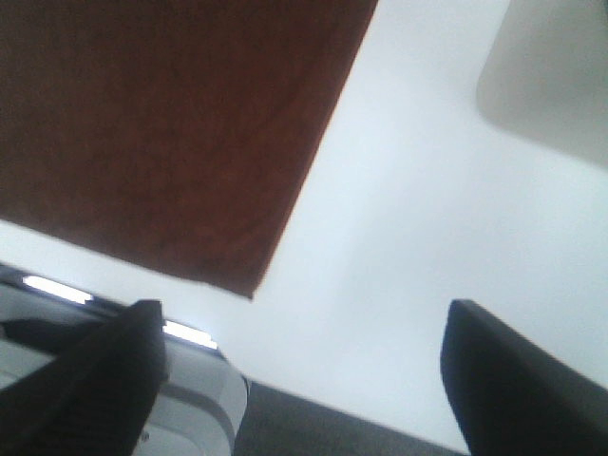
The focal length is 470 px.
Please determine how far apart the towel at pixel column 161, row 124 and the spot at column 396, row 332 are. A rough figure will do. Looks like 25 centimetres.
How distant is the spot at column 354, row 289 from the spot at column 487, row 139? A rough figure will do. Looks like 17 centimetres.
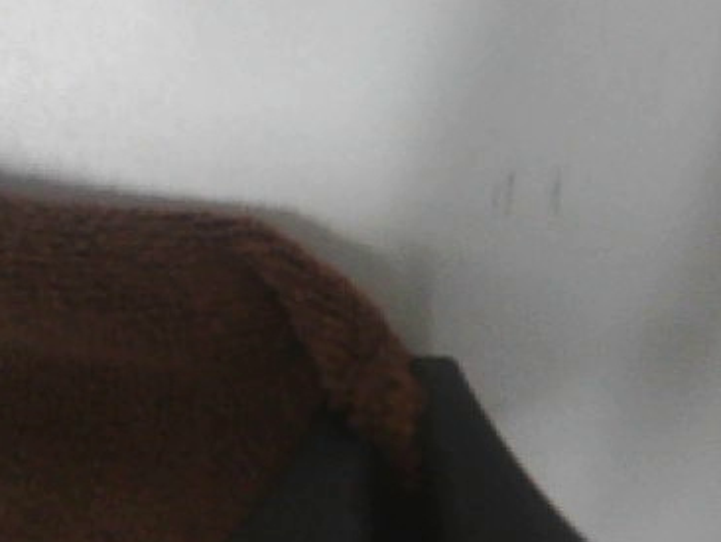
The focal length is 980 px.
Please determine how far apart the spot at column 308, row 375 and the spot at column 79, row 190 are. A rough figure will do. Looks like 4 centimetres.
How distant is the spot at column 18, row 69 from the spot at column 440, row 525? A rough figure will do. Looks like 8 centimetres.
